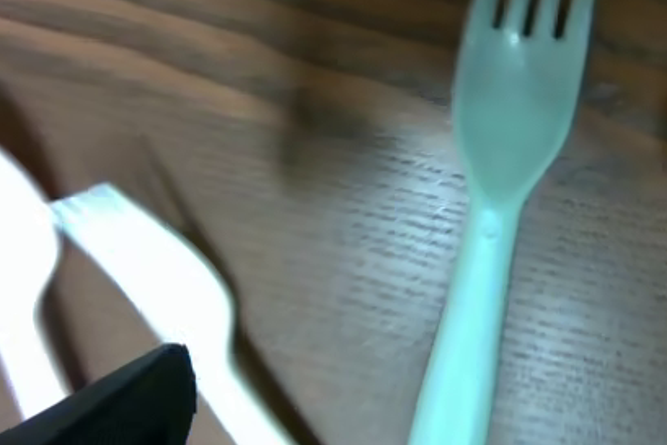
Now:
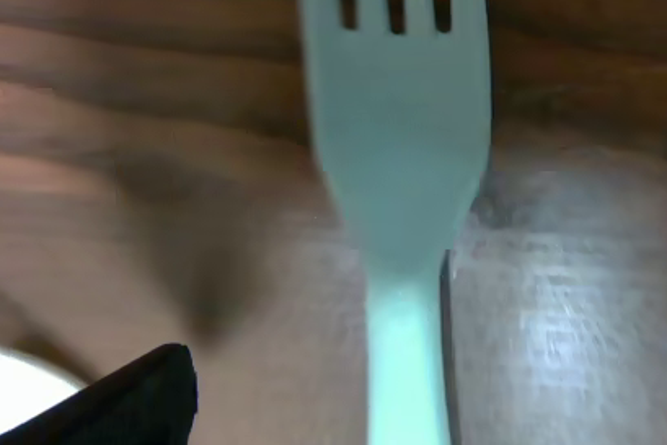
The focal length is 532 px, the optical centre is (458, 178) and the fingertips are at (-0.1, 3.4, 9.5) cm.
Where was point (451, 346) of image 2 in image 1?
[512, 273]
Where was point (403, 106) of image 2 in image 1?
[518, 86]
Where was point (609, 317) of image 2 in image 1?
[630, 271]
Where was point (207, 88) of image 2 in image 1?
[380, 56]
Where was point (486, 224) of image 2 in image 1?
[553, 181]
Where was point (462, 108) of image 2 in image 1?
[556, 93]
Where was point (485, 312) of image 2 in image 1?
[537, 255]
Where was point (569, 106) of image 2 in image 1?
[627, 103]
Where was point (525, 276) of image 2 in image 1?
[573, 229]
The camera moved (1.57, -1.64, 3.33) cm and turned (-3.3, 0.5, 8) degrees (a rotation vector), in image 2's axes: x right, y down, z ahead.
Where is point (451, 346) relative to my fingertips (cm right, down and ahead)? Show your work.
Same point in image 1: (512, 273)
Lens distortion: small
Without the rotation = (512, 273) rotated by (3.3, -0.5, -8) degrees = (517, 234)
Shift in y = 234 − 346 = -112 px
Pixels from centre = 234 − 178 = 56 px
Depth = (focal length × move down − pixels from centre × move ahead) / shift = (532 × (-1.64) − 56 × 3.33) / (-112) = (-872.48 − 186.48) / (-112) = -1058.96 / (-112) = 9.5 cm
Right of the camera = (x − centre x) × depth / focal length = (451 − 458) × 9.5 / 532 = -0.1 cm
Down from the camera = (y − centre y) × depth / focal length = (346 − 178) × 9.5 / 532 = 3.0 cm
Offset = (right, down, depth) − fingertips = (-0.1, 3.0, 9.5) − (-0.1, 3.4, 9.5) = (0.0, -0.4, 0.0) cm
Would closing now pinch that exact spot? yes
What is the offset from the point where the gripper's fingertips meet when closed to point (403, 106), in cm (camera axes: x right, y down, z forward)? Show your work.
Same point in image 1: (518, 86)
Lens distortion: small
Without the rotation = (518, 86) rotated by (3.3, -0.5, -8) degrees = (498, 47)
Shift in x = 498 − 403 = 95 px
Pixels from centre = 498 − 458 = 40 px
Depth = (focal length × move right − pixels from centre × move ahead) / shift = (532 × 1.57 − 40 × 3.33) / 95 = (835.24 − 133.2) / 95 = 702.04 / 95 = 7.4 cm
Right of the camera = (x − centre x) × depth / focal length = (403 − 458) × 7.4 / 532 = -0.8 cm
Down from the camera = (y − centre y) × depth / focal length = (106 − 178) × 7.4 / 532 = -1.0 cm
Offset = (right, down, depth) − fingertips = (-0.8, -1.0, 7.4) − (-0.1, 3.4, 9.5) = (-0.7, -4.4, -2.1) cm
Would closing now pinch that exact spot? no
